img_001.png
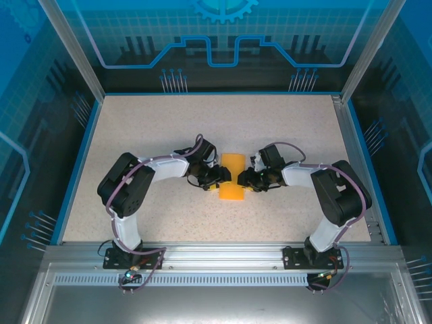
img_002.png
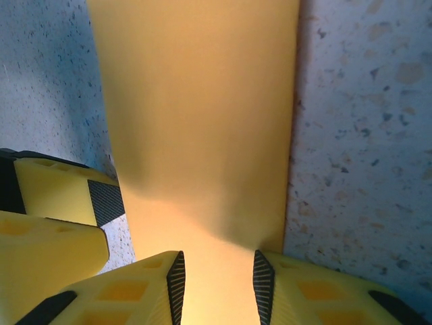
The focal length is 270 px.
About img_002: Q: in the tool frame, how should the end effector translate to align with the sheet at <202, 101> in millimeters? Left: 6 mm, up: 52 mm.
